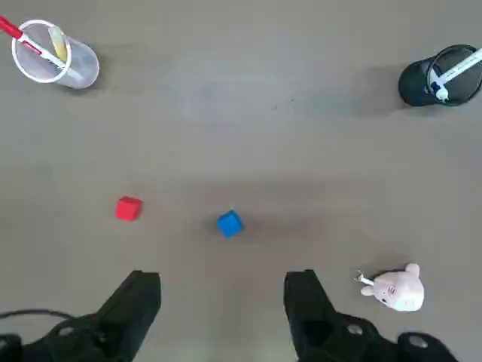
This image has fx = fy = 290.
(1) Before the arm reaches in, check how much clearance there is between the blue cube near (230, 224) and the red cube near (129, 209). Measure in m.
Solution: about 0.15 m
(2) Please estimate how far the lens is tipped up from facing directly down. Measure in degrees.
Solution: about 10°
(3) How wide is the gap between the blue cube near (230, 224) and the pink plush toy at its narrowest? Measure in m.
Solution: about 0.27 m
